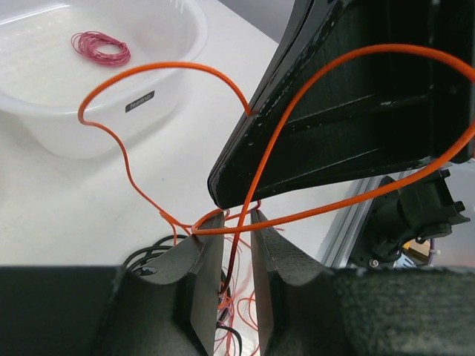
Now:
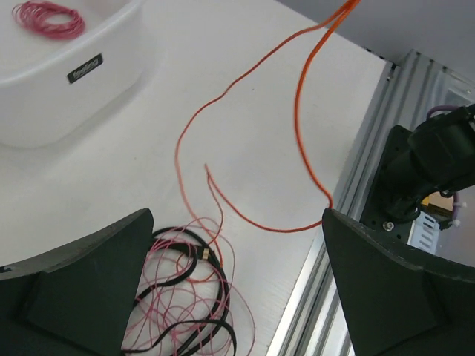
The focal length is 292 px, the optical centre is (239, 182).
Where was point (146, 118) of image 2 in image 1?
[175, 144]
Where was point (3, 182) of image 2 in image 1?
[48, 187]
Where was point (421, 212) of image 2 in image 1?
[402, 254]
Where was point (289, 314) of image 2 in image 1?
hidden
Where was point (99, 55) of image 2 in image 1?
[152, 92]
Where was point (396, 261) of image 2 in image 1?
on the gripper
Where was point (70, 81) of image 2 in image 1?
[126, 111]
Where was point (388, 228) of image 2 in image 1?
[373, 265]
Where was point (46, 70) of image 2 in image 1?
[116, 103]
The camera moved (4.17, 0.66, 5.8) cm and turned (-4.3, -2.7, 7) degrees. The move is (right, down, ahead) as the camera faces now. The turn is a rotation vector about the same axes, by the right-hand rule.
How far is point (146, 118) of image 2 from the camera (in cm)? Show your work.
In image 1: (175, 144)
Lens distortion: small
Without the rotation = (175, 144) rotated by (4.3, 2.7, -7) degrees = (183, 129)
Shift in x = 183 - 146 = 37 px
Pixels from centre = 183 - 239 = -56 px
Depth = (focal length * move right - pixels from centre * move ahead) / shift = (292 * 4.17 - (-56) * 5.8) / 37 = (1217.64 - (-324.8)) / 37 = 1542.44 / 37 = 41.7 cm
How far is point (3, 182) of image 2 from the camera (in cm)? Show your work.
In image 1: (48, 187)
Lens distortion: small
Without the rotation = (48, 187) rotated by (4.3, 2.7, -7) degrees = (68, 187)
Shift in x = 68 - 3 = 65 px
Pixels from centre = 68 - 239 = -171 px
Depth = (focal length * move right - pixels from centre * move ahead) / shift = (292 * 4.17 - (-171) * 5.8) / 65 = (1217.64 - (-991.8)) / 65 = 2209.44 / 65 = 34.0 cm
